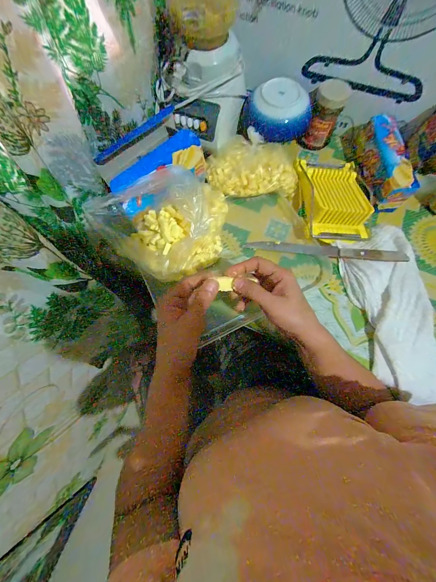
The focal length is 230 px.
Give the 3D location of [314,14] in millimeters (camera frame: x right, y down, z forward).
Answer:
(159, -458, 378)

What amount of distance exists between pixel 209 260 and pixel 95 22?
332mm

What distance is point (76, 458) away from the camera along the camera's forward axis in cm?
71.4

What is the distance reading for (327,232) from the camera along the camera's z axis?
16.47 inches

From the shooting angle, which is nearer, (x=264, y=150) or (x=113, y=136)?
(x=113, y=136)

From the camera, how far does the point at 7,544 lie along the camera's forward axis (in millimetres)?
537

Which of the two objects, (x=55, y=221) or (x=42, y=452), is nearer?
(x=55, y=221)

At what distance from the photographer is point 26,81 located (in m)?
0.22

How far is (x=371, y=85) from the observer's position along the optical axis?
1.379ft

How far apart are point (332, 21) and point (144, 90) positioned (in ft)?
1.08

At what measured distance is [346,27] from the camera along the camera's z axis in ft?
1.23

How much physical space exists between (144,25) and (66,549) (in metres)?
1.48

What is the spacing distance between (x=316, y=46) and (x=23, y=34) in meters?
0.45

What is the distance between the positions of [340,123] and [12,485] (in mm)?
1018

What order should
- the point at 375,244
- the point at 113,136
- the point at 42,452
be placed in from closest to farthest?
the point at 113,136
the point at 375,244
the point at 42,452

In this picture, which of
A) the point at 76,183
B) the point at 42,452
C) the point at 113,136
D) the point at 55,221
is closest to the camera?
the point at 55,221

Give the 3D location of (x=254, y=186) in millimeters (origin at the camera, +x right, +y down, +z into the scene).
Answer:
(68, -193, 421)

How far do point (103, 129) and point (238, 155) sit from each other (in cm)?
23.5

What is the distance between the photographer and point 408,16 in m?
0.35

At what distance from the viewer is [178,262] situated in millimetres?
385

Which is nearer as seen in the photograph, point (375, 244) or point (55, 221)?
point (55, 221)

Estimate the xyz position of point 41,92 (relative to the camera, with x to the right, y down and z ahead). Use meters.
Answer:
(-0.182, -0.204, 0.234)

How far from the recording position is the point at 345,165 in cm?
47.9
